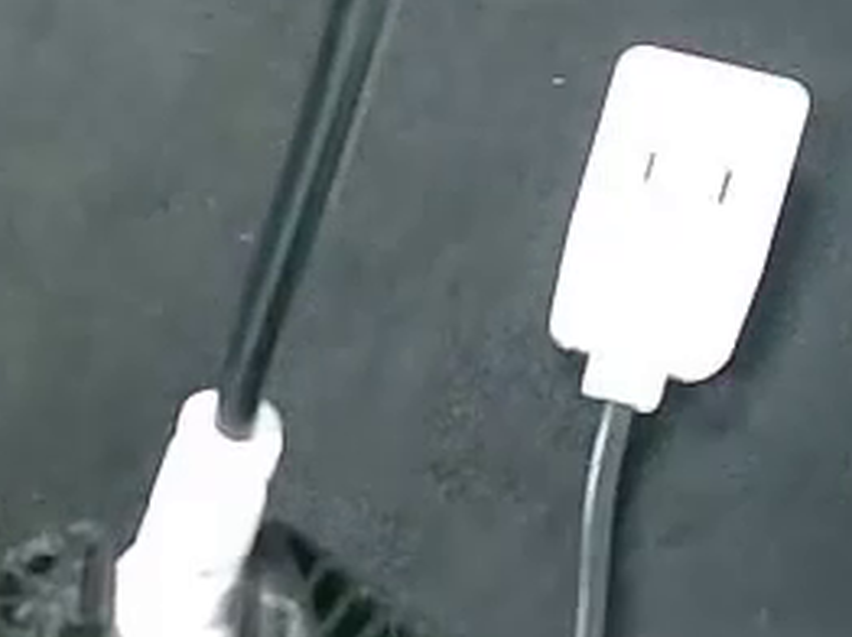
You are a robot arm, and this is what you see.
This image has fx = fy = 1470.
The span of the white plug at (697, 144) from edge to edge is 1.2 inches.
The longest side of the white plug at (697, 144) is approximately 2.1 inches.
